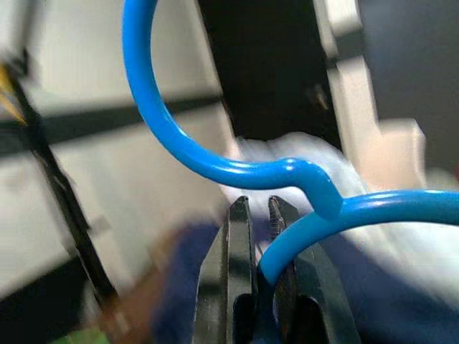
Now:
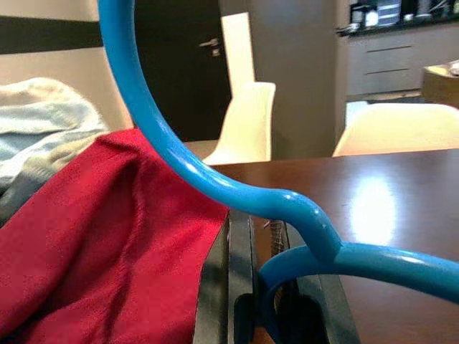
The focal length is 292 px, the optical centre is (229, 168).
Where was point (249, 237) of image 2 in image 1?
on the gripper
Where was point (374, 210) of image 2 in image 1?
out of view
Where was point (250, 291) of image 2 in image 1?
on the gripper
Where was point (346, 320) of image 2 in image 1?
on the gripper
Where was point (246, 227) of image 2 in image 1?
on the gripper
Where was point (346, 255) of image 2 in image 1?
on the gripper
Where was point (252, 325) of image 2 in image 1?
on the gripper
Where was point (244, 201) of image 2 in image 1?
moved
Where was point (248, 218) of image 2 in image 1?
on the gripper
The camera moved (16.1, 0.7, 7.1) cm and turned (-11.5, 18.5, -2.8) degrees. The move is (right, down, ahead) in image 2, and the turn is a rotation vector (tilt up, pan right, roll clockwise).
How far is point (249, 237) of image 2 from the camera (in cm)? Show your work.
Match in image 1: it moves with the camera, so can't triangulate
Estimated depth: about 7.9 cm
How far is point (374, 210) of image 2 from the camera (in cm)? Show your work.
Match in image 1: out of view, so can't triangulate
Estimated depth: about 37.5 cm
